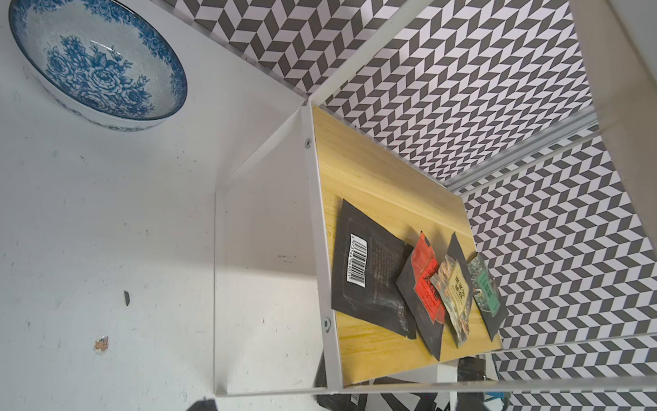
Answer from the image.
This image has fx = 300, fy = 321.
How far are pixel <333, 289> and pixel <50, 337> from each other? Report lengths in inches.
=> It comes to 8.4 in.
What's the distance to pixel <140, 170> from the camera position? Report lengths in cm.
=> Roughly 29.2 cm from the viewpoint.
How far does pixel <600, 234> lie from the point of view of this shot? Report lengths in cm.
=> It's roughly 67.9 cm from the lens.
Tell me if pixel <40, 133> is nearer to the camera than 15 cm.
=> No
